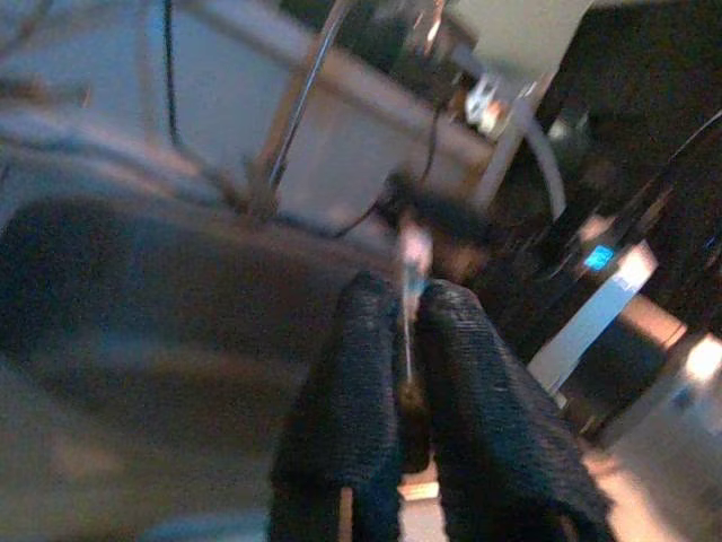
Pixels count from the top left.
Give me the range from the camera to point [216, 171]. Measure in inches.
Roughly 22 in from the viewpoint.
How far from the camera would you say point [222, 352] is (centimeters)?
Depth: 55 cm.
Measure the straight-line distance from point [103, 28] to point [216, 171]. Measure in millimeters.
Close to 180 mm.
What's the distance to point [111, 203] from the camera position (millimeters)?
442 mm, roughly.
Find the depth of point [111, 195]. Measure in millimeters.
Depth: 449 mm.
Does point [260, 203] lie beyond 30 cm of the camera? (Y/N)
Y.
